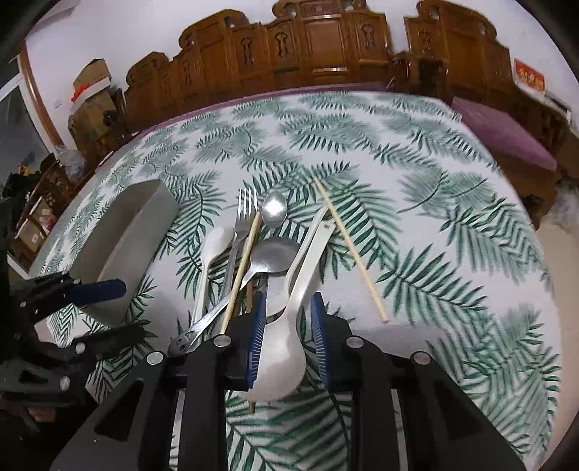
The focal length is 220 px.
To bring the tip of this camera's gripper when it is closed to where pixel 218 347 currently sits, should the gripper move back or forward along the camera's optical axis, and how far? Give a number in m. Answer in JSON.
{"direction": "back", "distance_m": 0.054}

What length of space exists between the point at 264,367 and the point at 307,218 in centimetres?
15.6

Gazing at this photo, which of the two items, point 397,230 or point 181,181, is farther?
point 181,181

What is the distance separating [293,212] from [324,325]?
17.3 cm

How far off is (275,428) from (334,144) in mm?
367

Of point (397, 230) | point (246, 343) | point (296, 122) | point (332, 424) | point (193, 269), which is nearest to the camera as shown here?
point (246, 343)

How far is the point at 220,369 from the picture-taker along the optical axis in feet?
0.216

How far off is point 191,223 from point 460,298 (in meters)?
0.318

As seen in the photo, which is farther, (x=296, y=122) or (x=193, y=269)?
(x=296, y=122)

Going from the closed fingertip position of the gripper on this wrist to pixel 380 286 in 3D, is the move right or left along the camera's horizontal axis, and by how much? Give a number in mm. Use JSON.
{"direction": "right", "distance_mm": 76}

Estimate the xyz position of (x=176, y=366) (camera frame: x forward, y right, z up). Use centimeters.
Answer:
(6.7, -4.2, -4.6)

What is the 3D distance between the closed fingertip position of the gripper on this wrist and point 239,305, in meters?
0.075

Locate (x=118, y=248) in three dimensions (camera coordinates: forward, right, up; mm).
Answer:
(199, -191, -5)

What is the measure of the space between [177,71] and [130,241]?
5.378 ft

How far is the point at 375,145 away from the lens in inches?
12.05

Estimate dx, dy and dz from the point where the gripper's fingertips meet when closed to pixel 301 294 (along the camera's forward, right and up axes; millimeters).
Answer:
(44, 9, -3)

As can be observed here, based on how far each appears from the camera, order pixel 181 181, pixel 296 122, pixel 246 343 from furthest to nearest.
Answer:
pixel 296 122 → pixel 181 181 → pixel 246 343

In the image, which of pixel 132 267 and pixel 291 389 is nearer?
pixel 291 389

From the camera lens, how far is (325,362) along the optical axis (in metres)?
0.070

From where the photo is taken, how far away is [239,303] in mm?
188

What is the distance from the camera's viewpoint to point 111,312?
187mm

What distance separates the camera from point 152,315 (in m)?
0.200

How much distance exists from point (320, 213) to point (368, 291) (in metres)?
0.096

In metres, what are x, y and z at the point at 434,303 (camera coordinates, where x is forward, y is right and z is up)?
(0.152, 0.121, -0.049)

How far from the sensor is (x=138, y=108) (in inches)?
52.92

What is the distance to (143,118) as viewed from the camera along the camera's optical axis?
1402 millimetres

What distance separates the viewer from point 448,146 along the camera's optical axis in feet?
0.922
